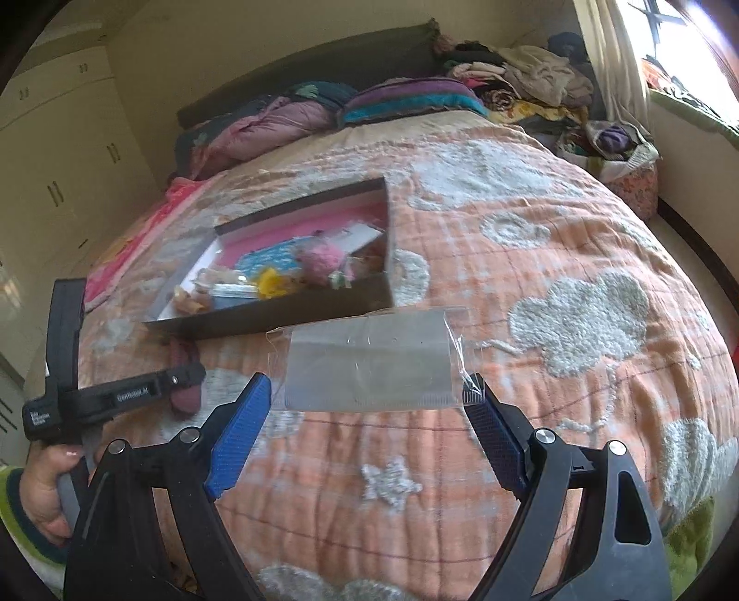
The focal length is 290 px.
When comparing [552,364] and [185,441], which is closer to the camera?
[185,441]

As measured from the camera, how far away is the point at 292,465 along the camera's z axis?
0.163m

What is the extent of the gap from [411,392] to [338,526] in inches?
4.41

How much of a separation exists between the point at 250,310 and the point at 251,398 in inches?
5.94

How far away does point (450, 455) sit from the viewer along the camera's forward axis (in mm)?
144

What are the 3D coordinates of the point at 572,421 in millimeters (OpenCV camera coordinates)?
(129, 75, 132)

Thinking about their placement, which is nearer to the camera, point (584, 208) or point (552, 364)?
point (552, 364)

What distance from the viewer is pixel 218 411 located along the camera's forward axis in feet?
0.267

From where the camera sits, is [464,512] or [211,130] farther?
[211,130]

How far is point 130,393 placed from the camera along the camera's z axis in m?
0.130

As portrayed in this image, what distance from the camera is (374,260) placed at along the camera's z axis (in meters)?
0.236

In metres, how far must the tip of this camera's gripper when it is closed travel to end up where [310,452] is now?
0.084

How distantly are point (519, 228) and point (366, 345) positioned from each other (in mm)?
253

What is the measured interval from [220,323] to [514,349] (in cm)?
25.3

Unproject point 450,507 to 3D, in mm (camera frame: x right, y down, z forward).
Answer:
(46, 114, 123)

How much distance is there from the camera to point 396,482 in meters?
0.140

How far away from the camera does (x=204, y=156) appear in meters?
1.103

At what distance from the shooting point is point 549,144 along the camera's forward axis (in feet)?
3.701

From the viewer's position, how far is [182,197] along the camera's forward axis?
906mm

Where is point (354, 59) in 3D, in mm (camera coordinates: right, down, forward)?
(-94, -1686, 1431)

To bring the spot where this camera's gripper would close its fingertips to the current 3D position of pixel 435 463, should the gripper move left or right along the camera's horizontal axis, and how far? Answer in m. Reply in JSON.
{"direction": "right", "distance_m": 0.039}

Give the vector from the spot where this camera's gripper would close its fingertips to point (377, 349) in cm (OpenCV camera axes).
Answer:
(0.3, -2.0, -2.8)

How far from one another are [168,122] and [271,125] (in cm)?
175.5

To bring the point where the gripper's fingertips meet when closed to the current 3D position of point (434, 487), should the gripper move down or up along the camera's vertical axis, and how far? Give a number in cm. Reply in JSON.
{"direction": "down", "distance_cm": 6.8}

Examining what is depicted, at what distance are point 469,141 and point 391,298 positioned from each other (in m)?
0.534

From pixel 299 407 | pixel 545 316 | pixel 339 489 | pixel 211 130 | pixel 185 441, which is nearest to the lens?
pixel 185 441

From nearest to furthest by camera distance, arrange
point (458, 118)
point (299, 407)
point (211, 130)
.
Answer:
point (299, 407)
point (458, 118)
point (211, 130)
